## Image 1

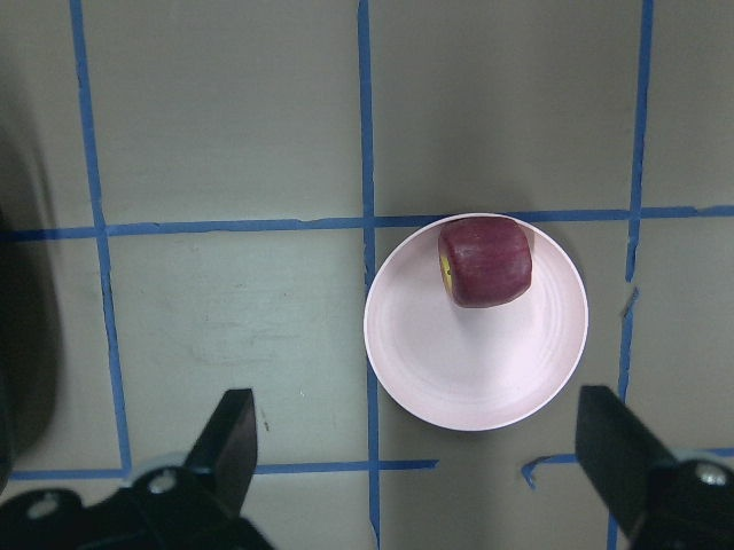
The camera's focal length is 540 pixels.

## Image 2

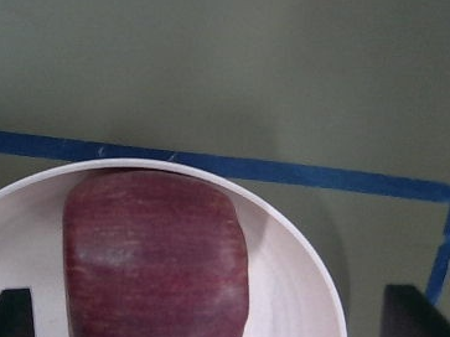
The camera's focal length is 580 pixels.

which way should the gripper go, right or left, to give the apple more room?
right
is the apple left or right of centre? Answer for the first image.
right
